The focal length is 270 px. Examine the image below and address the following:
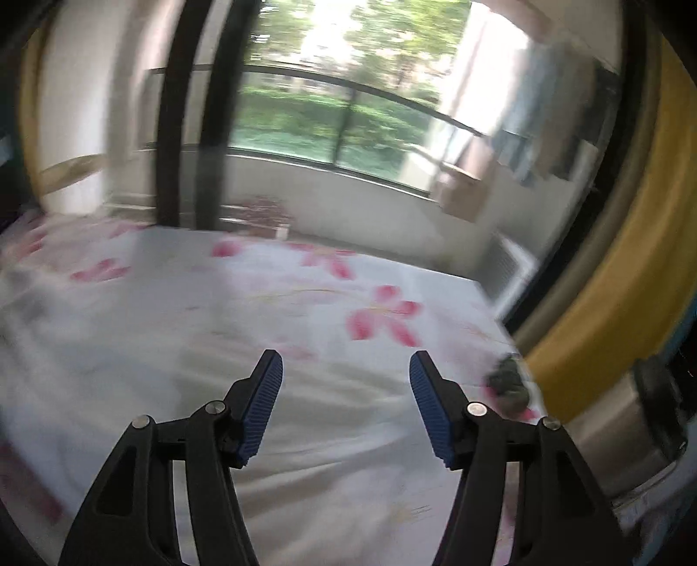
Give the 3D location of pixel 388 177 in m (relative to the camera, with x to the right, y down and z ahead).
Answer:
(0.288, -0.782, 1.747)

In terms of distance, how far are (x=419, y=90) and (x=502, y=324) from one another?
62.43 inches

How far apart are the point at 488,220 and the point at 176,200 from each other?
6.320ft

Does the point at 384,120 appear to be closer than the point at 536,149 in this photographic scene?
No

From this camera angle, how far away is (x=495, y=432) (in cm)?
6.3

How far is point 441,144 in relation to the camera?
158.9 centimetres

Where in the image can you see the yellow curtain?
(610, 296)

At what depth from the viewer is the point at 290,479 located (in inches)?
5.90

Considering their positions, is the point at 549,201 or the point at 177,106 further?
the point at 549,201

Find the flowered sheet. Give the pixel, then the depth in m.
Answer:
[305,296], 0.302 m

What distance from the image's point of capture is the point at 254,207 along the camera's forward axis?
57.60 inches

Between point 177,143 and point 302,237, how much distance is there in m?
1.487

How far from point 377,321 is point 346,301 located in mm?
42

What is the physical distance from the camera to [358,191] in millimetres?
1614

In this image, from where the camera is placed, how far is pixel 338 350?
0.254 meters

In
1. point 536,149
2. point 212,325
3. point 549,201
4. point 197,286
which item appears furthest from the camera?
point 549,201

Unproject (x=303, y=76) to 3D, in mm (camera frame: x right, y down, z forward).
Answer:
(-263, -1287, 1231)

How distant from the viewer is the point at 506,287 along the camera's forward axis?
60.99 inches

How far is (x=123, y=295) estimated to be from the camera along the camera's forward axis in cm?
22.3
